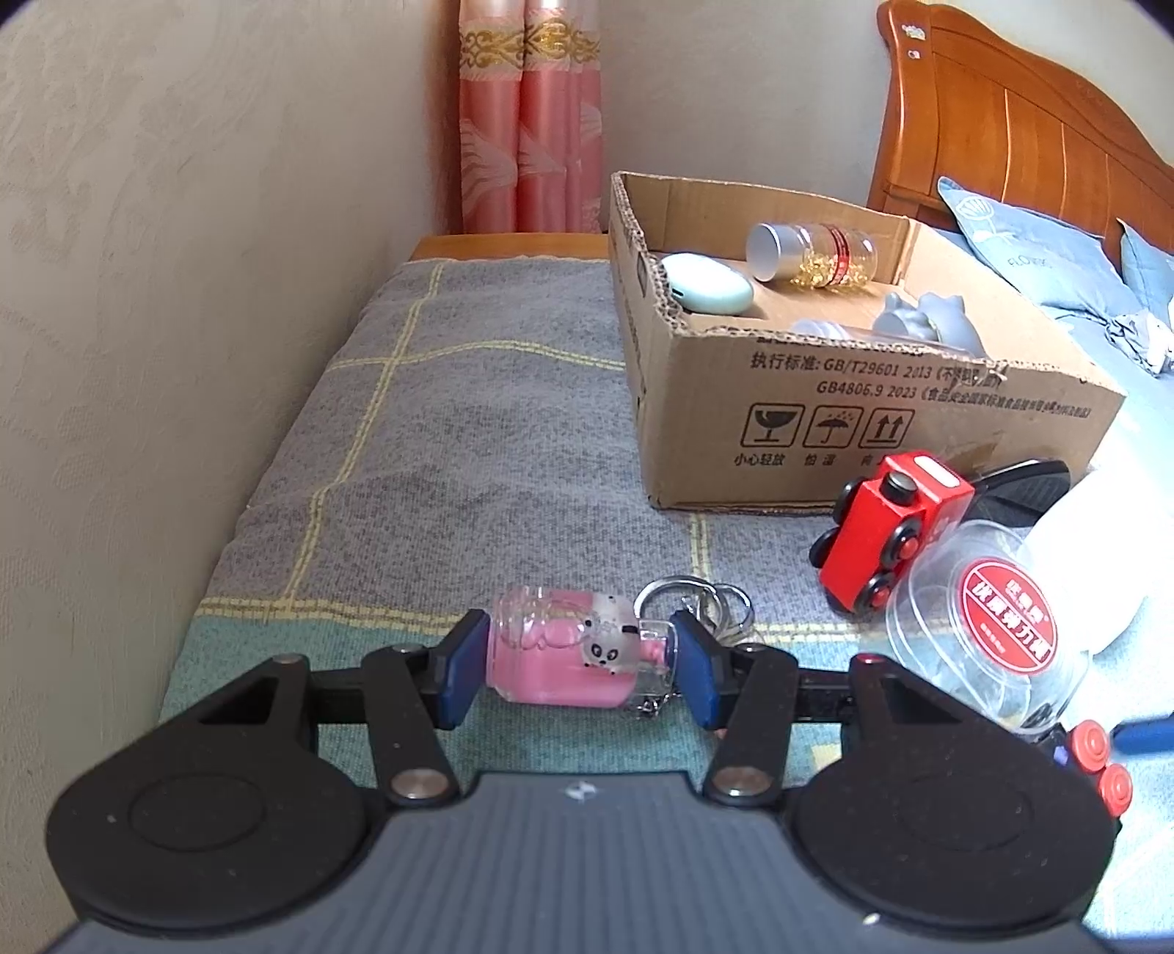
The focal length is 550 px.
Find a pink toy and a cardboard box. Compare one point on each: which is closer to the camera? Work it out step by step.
Pink toy: at (560, 647), depth ~ 12.7 cm
Cardboard box: at (711, 382), depth ~ 16.3 cm
Compare the depths: 12.7 < 16.3
Closer: pink toy
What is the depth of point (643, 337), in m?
0.199
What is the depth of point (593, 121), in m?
0.840
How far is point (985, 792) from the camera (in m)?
0.046
